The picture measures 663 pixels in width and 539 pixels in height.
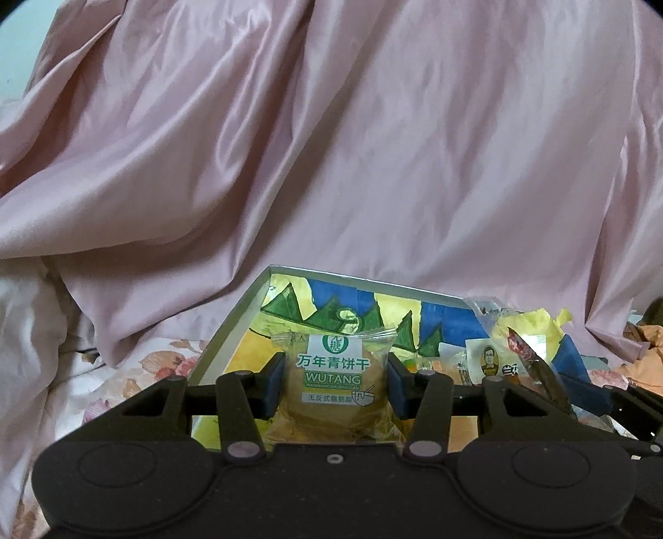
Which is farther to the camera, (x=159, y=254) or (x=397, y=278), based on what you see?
(x=397, y=278)

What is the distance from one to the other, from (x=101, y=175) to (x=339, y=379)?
0.206 meters

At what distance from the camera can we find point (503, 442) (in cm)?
5.6

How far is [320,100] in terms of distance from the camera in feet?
0.809

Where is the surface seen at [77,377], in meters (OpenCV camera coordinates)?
(-0.277, 0.099, 0.236)

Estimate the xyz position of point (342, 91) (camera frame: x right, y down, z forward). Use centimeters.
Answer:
(0.9, -24.0, 32.9)

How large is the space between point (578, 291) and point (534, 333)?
0.274m

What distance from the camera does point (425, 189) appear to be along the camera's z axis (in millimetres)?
365

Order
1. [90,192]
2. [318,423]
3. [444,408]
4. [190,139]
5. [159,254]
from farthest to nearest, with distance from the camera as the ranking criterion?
[159,254]
[190,139]
[90,192]
[318,423]
[444,408]

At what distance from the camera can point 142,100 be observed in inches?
8.86

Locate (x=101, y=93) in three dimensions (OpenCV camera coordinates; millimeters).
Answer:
(-259, -213, 218)

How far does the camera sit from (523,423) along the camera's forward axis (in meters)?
0.061

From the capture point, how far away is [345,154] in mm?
368

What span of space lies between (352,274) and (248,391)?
0.329 metres

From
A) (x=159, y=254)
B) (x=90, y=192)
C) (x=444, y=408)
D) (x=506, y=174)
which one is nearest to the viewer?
(x=444, y=408)

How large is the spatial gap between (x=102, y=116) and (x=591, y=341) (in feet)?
2.675

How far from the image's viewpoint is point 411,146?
35.1 cm

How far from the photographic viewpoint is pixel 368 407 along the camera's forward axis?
0.121 metres

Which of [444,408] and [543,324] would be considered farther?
[543,324]

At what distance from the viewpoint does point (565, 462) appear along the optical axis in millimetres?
45

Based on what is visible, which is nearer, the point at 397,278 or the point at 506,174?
the point at 506,174

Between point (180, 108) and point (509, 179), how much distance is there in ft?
1.183
